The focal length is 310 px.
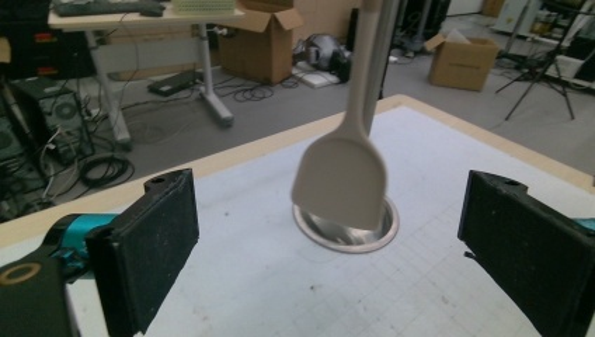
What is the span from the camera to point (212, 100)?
1974mm

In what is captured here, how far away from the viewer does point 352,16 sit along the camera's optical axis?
310.5 cm

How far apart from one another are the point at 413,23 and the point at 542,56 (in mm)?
1372

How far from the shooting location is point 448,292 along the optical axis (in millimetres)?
339

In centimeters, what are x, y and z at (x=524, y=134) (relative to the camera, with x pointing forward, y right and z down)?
(202.0, 151.2, -23.0)

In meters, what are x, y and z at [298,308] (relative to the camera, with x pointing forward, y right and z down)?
(0.316, 0.000, 0.145)

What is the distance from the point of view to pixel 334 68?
8.399ft

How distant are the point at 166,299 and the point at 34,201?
1.357 metres

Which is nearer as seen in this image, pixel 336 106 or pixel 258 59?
pixel 336 106

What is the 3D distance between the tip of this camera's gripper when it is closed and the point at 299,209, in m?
0.317

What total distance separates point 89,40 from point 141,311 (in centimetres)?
191.5

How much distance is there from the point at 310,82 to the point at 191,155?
1.216 m

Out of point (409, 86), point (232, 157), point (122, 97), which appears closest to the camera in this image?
point (232, 157)

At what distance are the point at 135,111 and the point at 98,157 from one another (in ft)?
1.771

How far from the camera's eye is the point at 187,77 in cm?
233.0

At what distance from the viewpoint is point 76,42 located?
7.143 ft

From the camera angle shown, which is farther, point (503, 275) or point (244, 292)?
point (244, 292)

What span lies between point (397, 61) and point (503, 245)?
3.357 meters

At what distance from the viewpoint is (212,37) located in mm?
2472

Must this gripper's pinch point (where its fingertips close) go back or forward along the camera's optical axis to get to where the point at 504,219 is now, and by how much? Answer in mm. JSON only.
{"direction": "back", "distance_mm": 34}

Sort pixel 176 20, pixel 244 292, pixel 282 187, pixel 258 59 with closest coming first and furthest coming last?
1. pixel 244 292
2. pixel 282 187
3. pixel 176 20
4. pixel 258 59

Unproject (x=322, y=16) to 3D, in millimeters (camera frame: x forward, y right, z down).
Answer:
(2896, 231, -1453)

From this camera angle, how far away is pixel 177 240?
84 millimetres

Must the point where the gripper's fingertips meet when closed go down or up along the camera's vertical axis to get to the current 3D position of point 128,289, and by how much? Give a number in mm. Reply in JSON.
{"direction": "down", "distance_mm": 17}

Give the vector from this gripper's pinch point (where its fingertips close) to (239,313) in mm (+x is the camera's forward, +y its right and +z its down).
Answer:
(194, -69, 140)

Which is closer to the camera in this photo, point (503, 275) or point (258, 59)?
point (503, 275)

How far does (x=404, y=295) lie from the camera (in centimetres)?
33.4
